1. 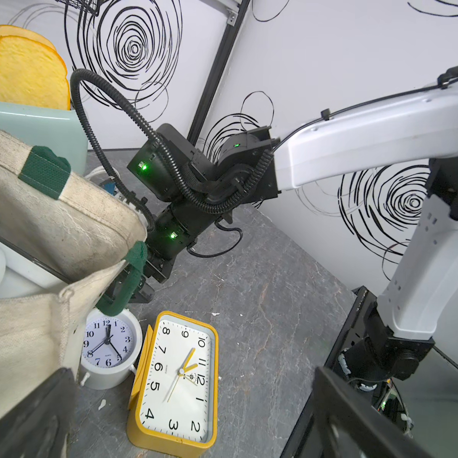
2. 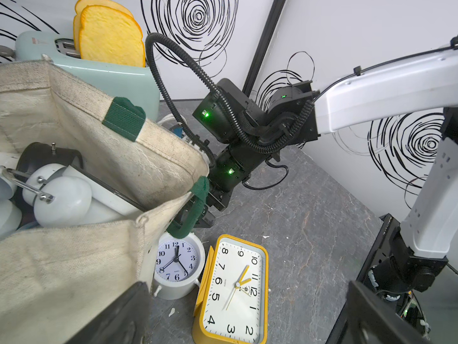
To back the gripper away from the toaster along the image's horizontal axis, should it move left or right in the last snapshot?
Right
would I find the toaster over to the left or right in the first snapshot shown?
Left
